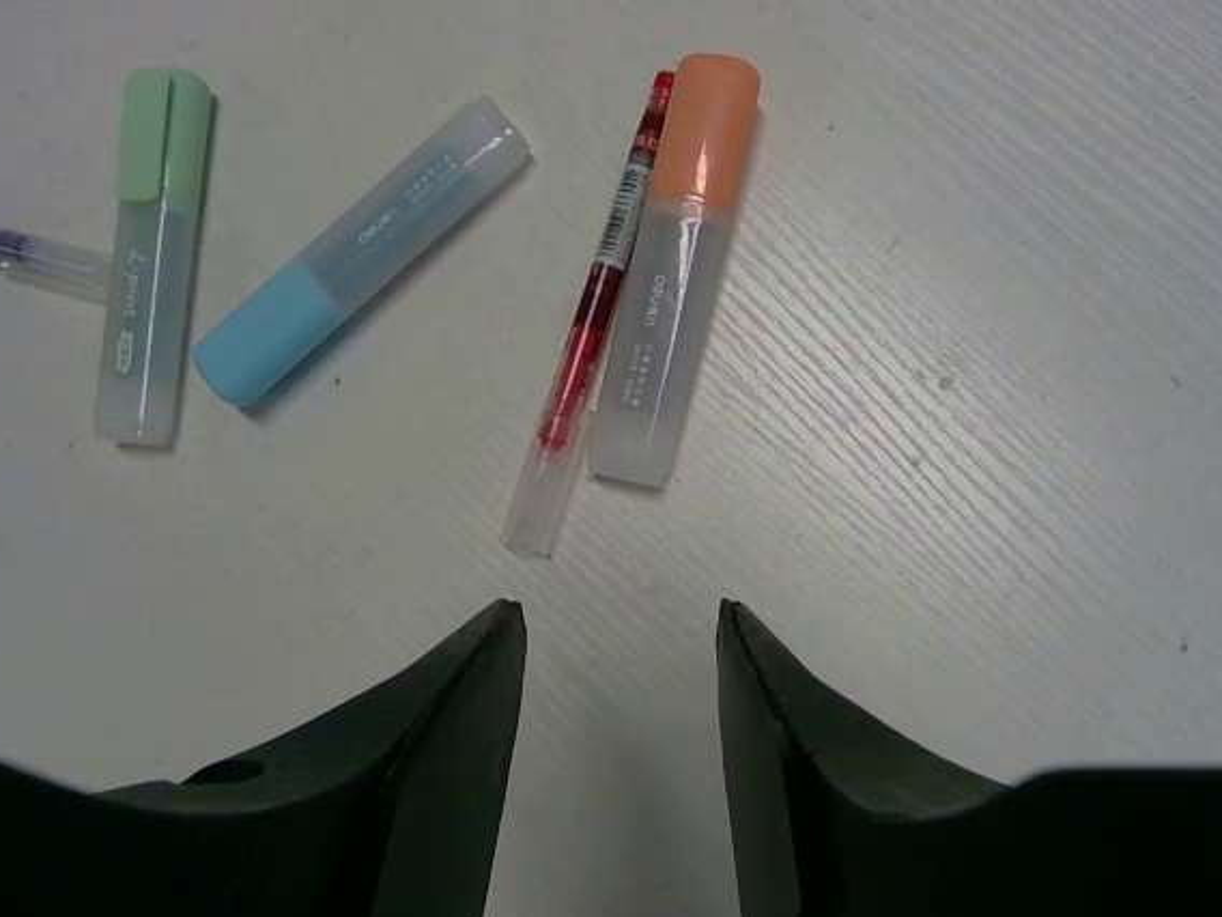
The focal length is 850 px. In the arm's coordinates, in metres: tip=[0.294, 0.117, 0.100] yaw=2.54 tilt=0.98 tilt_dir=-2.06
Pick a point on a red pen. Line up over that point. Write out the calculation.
Red pen: at (556, 450)
Going straight down, the gripper lands at: (683, 616)
Error right in the picture ≈ -0.035 m
Error up in the picture ≈ 0.046 m
Picture right, in the arm's axes = (cos(yaw), sin(yaw)) = (cos(2.54), sin(2.54)) = (-0.824, 0.566)
Picture up, in the arm's axes = (-sin(yaw), cos(yaw)) = (-0.566, -0.824)
Move = error right × picture right + error up × picture up = -0.035 × (-0.824, 0.566) + 0.046 × (-0.566, -0.824) = (0.003, -0.058) m
Goal = tip + move = (0.294, 0.117) + (0.003, -0.058) = (0.297, 0.059) m
Length of the move = √(0.003² + (-0.058)²) = 0.058 m
Lined up before moving (within 0.02 m)? 0.058 ≥ 0.02, so no
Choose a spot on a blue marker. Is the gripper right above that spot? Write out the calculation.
Blue marker: at (270, 334)
Going straight down, the gripper lands at: (683, 616)
Error right in the picture ≈ -0.119 m
Error up in the picture ≈ 0.080 m
Picture right, in the arm's axes = (cos(yaw), sin(yaw)) = (cos(2.54), sin(2.54)) = (-0.824, 0.566)
Picture up, in the arm's axes = (-sin(yaw), cos(yaw)) = (-0.566, -0.824)
Move = error right × picture right + error up × picture up = -0.119 × (-0.824, 0.566) + 0.080 × (-0.566, -0.824) = (0.053, -0.133) m
Goal = tip + move = (0.294, 0.117) + (0.053, -0.133) = (0.347, -0.016) m
Length of the move = √(0.053² + (-0.133)²) = 0.143 m
Lined up (within 0.02 m)? 0.143 ≥ 0.02, so no
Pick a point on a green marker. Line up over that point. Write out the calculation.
Green marker: at (168, 102)
Going straight down, the gripper lands at: (683, 616)
Error right in the picture ≈ -0.157 m
Error up in the picture ≈ 0.155 m
Picture right, in the arm's axes = (cos(yaw), sin(yaw)) = (cos(2.54), sin(2.54)) = (-0.824, 0.566)
Picture up, in the arm's axes = (-sin(yaw), cos(yaw)) = (-0.566, -0.824)
Move = error right × picture right + error up × picture up = -0.157 × (-0.824, 0.566) + 0.155 × (-0.566, -0.824) = (0.042, -0.217) m
Goal = tip + move = (0.294, 0.117) + (0.042, -0.217) = (0.336, -0.100) m
Length of the move = √(0.042² + (-0.217)²) = 0.221 m
Lined up before moving (within 0.02 m)? 0.221 ≥ 0.02, so no
